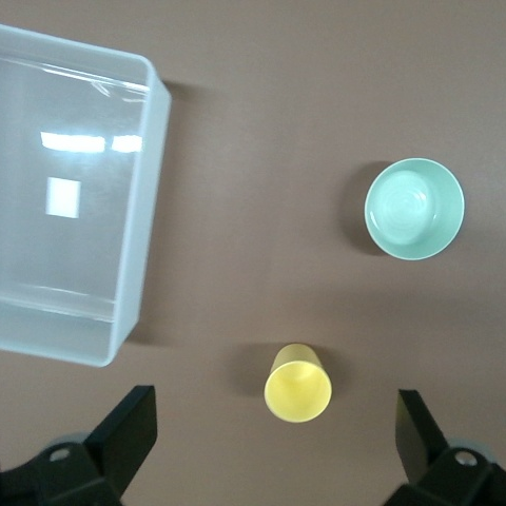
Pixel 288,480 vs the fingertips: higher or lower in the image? In the image, pixel 288,480 appears lower than the fingertips.
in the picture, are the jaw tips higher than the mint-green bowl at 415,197 No.
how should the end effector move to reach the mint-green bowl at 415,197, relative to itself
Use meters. 0.155 metres right, 0.107 metres up and 0.370 metres forward, relative to the hand.
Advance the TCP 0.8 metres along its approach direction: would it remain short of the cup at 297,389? no
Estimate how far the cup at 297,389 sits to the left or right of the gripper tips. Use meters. I'd say 0.003 metres right.
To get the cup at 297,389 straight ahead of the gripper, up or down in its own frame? In the gripper's own frame, the vertical direction toward the cup at 297,389 is down.
